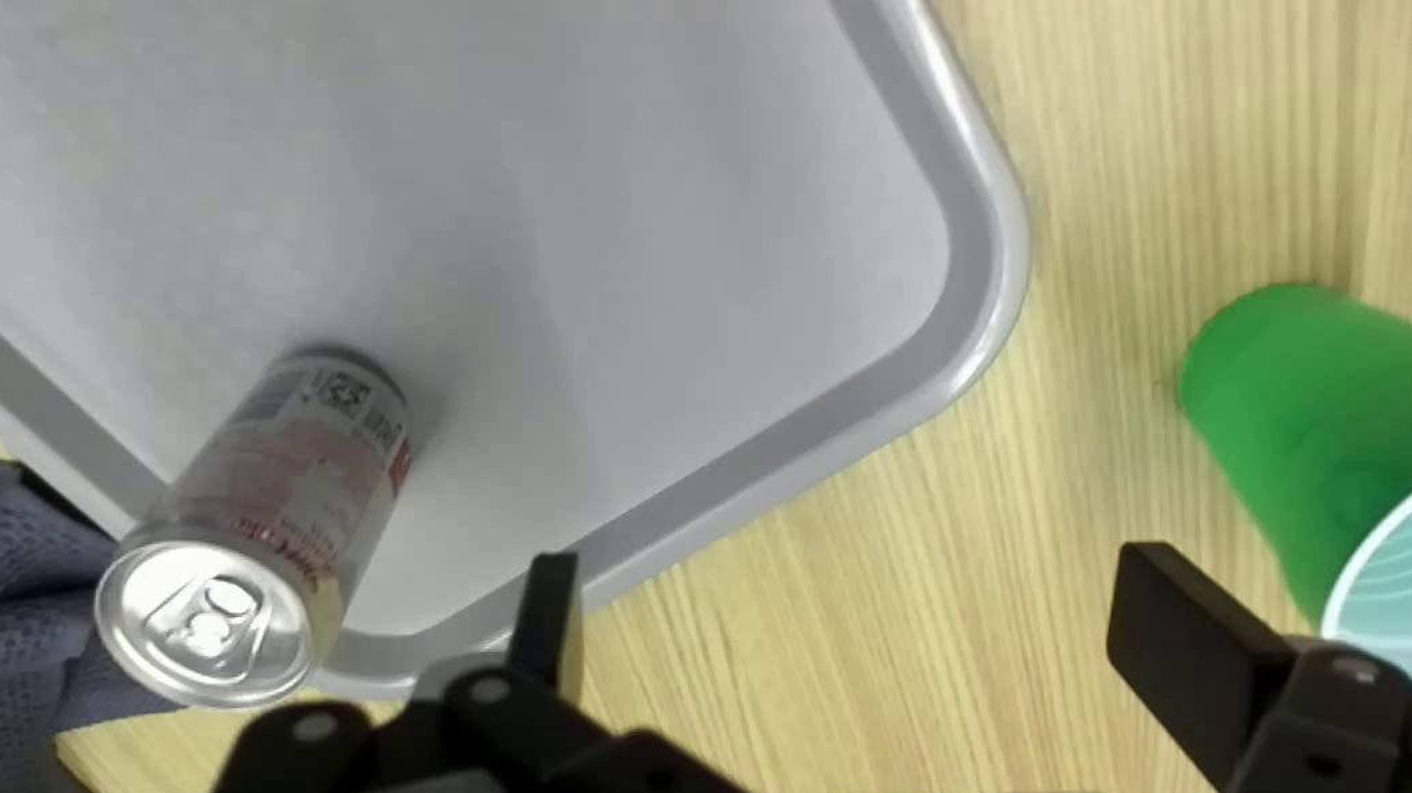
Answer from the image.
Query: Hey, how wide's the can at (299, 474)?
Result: 5.4 cm
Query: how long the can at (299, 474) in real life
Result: 11.4 cm
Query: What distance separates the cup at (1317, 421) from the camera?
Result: 24.9 cm
